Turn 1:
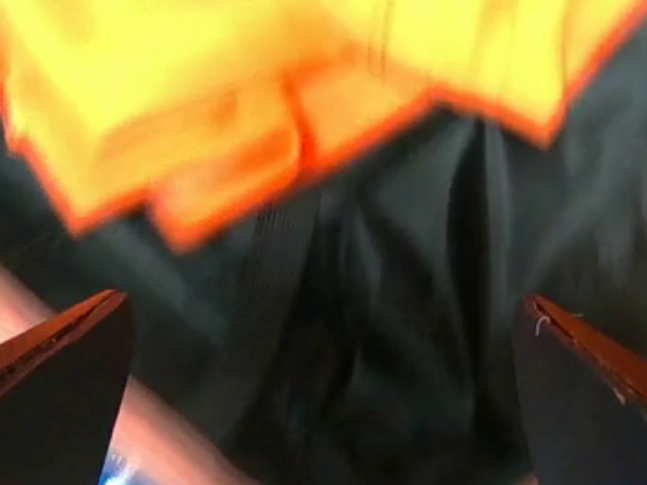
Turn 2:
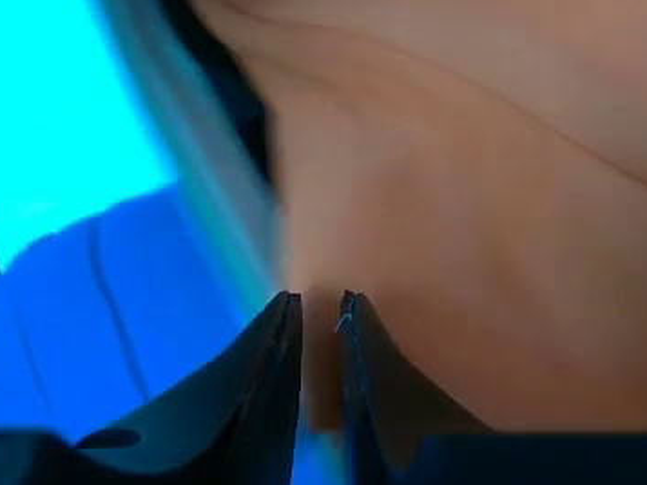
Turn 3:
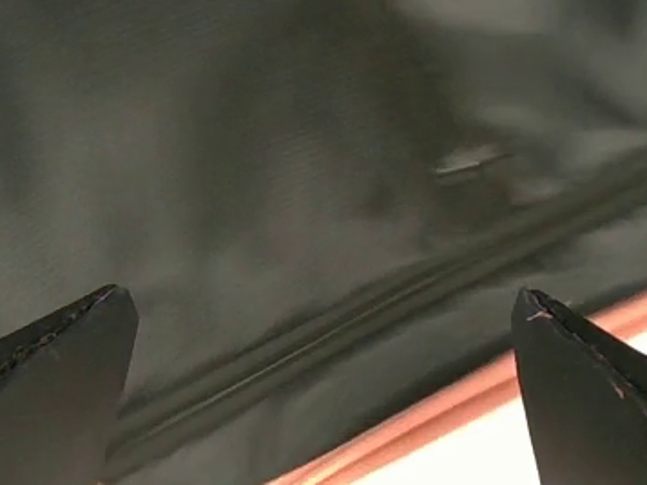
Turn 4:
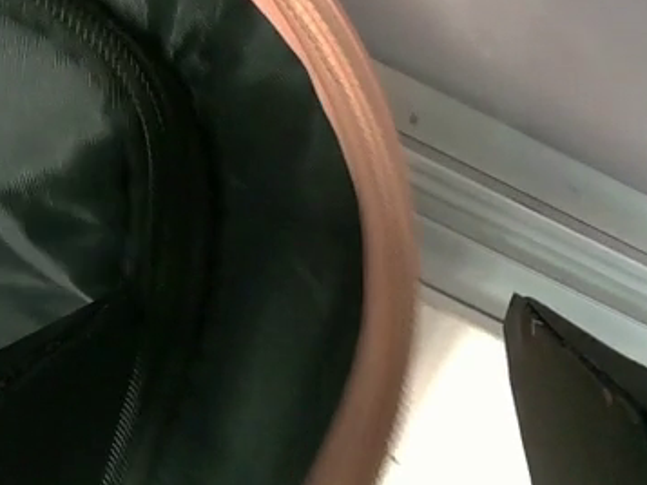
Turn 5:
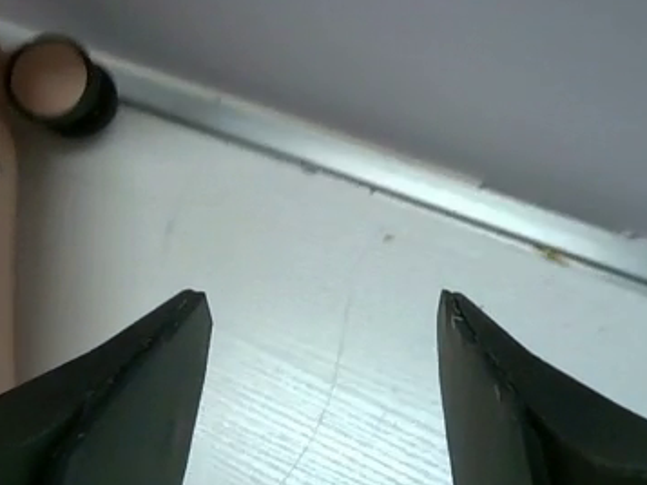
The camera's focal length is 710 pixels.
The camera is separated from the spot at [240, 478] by 14.7 inches.
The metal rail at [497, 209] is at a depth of 16.6 inches.
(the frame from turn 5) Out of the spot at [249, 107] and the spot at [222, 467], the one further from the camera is the spot at [249, 107].
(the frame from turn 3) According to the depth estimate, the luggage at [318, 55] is 11.8 inches from the camera.
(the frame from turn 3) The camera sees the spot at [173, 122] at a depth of 11.9 inches.
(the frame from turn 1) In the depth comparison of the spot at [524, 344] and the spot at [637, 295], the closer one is the spot at [524, 344].
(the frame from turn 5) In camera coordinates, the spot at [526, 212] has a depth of 16.5 inches.
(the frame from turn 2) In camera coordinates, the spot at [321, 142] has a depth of 7.2 inches.
